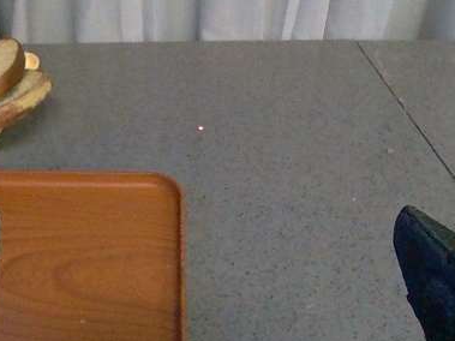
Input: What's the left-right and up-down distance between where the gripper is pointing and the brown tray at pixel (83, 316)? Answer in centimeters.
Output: 6.1 centimeters left; 22.7 centimeters down
